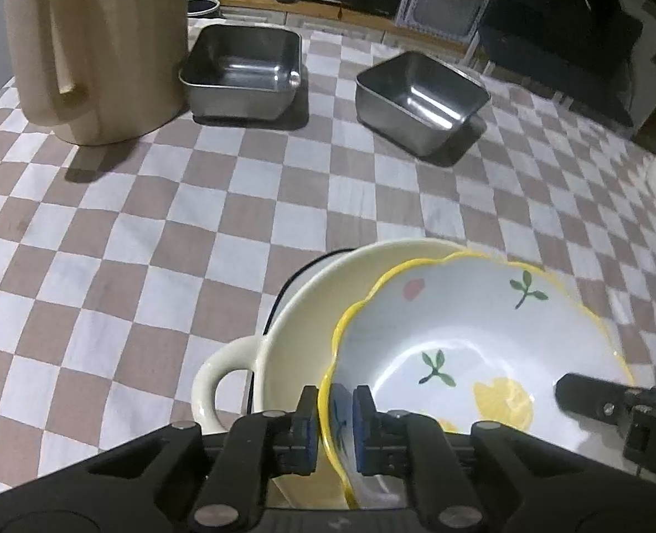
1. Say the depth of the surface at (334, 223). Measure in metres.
0.312 meters
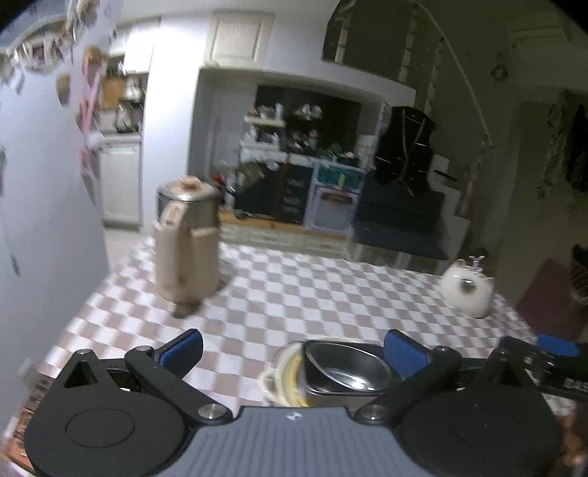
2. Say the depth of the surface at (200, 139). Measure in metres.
2.141 meters
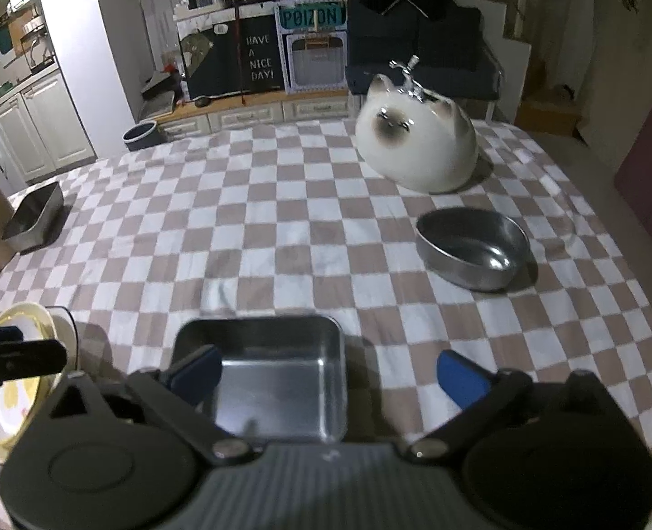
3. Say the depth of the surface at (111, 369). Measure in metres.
0.279 meters
